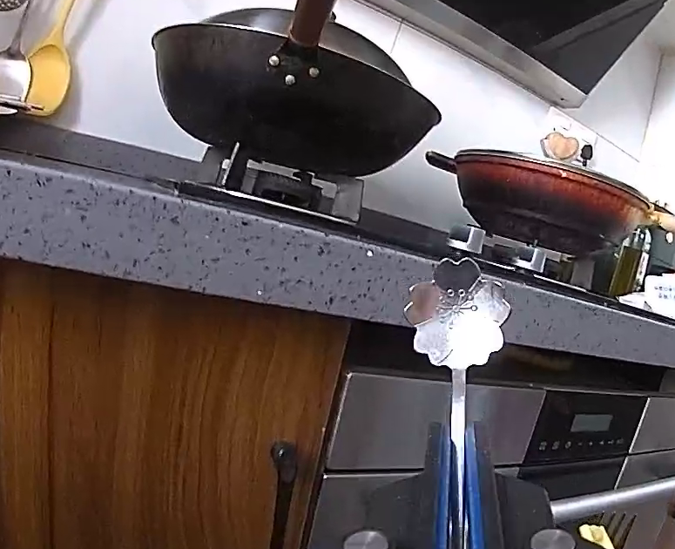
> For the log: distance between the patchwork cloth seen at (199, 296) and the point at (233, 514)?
The camera can't see the patchwork cloth from here.
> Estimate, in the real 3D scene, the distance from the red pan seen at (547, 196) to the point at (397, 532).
68.7 cm
